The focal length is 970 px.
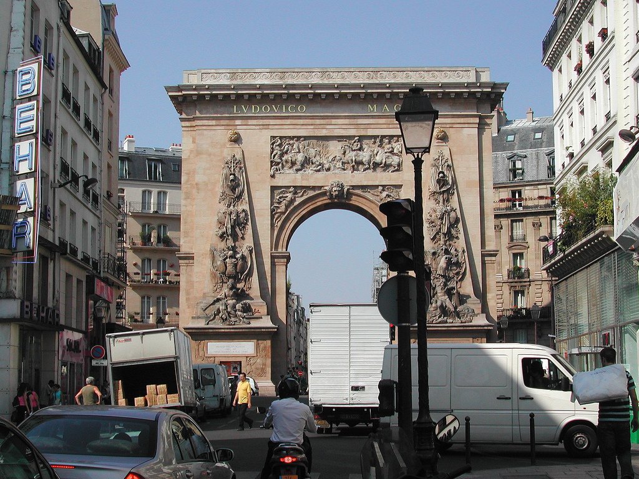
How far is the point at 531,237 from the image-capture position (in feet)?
211

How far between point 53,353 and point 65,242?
3953 mm

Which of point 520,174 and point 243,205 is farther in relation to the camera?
point 520,174

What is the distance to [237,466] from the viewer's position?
53.9 ft

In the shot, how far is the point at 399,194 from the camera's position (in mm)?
44281

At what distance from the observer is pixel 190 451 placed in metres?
8.51

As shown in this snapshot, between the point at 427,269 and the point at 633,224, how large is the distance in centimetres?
1239

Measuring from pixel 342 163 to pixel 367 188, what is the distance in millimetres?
1669

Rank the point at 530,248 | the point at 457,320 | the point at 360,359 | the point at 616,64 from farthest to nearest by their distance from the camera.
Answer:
1. the point at 530,248
2. the point at 457,320
3. the point at 616,64
4. the point at 360,359

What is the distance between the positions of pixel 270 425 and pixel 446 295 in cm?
3242

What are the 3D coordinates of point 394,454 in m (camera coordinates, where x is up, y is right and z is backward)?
(-1.62, 0.56, -7.36)

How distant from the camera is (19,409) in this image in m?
24.8

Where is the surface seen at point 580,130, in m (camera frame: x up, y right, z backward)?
(4.05, 9.72, -36.25)

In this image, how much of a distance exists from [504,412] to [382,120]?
28.1 m

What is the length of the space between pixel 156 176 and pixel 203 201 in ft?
85.4

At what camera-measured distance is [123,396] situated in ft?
87.6

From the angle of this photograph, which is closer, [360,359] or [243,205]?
[360,359]

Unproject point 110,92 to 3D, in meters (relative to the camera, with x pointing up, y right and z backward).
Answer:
(6.64, -9.43, -44.03)

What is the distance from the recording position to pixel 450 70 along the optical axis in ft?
146

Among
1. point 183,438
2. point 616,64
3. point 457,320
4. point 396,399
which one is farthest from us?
point 457,320

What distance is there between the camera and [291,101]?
44.9 metres

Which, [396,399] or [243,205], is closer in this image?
[396,399]

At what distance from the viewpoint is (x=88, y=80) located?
38062 mm
